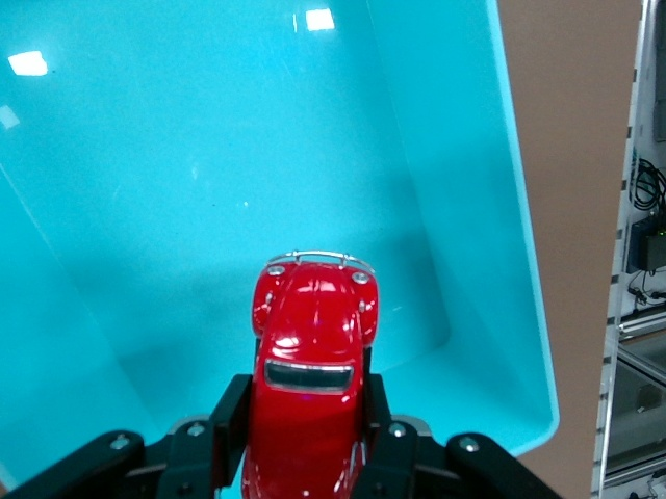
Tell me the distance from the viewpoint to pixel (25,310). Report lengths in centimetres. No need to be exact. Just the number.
19
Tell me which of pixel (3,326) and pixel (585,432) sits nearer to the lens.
pixel (3,326)
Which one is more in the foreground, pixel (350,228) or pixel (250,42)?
pixel (250,42)
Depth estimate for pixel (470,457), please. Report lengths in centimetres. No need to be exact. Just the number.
10
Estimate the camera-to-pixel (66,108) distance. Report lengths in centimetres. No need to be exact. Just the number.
21
